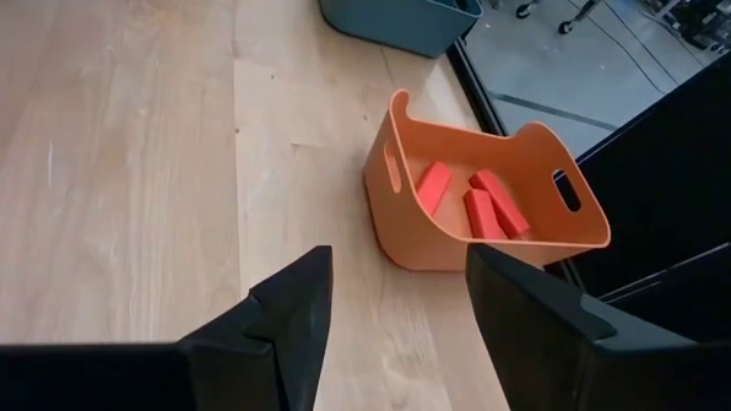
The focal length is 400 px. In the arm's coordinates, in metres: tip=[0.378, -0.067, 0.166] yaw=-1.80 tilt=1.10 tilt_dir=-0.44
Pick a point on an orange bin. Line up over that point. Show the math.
Orange bin: pixel (423, 239)
Spot straight below the gripper: (266, 399)
Error right in the picture ≈ 0.082 m
Error up in the picture ≈ 0.097 m
Picture right, in the arm's axes = (cos(yaw), sin(yaw)) = (cos(-1.80), sin(-1.80)) = (-0.227, -0.974)
Picture up, in the arm's axes = (-sin(yaw), cos(yaw)) = (0.974, -0.227)
Move = error right · picture right + error up · picture up = 0.082 · (-0.227, -0.974) + 0.097 · (0.974, -0.227) = (0.076, -0.102) m
Target = tip + move = (0.378, -0.067) + (0.076, -0.102) = (0.454, -0.169) m
Length of the move = √(0.076² + (-0.102)²) = 0.127 m
Lined up before the move (within 0.02 m)? 0.127 ≥ 0.02, so no
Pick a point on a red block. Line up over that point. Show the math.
Red block: pixel (483, 179)
Spot straight below the gripper: (266, 399)
Error right in the picture ≈ 0.189 m
Error up in the picture ≈ 0.222 m
Picture right, in the arm's axes = (cos(yaw), sin(yaw)) = (cos(-1.80), sin(-1.80)) = (-0.227, -0.974)
Picture up, in the arm's axes = (-sin(yaw), cos(yaw)) = (0.974, -0.227)
Move = error right · picture right + error up · picture up = 0.189 · (-0.227, -0.974) + 0.222 · (0.974, -0.227) = (0.173, -0.234) m
Target = tip + move = (0.378, -0.067) + (0.173, -0.234) = (0.551, -0.301) m
Length of the move = √(0.173² + (-0.234)²) = 0.291 m
Lined up before the move (within 0.02 m)? 0.291 ≥ 0.02, so no
